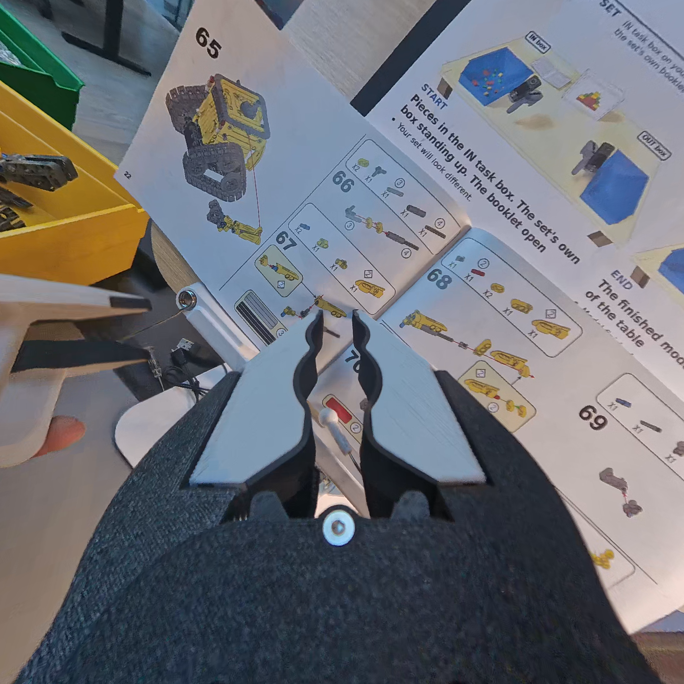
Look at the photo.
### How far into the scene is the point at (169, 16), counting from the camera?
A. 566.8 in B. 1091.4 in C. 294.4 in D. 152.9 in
D

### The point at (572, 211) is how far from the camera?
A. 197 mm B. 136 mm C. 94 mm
B

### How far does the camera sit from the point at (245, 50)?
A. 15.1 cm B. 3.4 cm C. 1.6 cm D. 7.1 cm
A

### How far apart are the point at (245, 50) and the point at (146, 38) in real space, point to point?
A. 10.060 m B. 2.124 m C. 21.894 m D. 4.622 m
D

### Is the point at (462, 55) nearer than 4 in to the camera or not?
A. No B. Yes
A

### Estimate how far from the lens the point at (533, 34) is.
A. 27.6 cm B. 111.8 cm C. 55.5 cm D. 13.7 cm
D

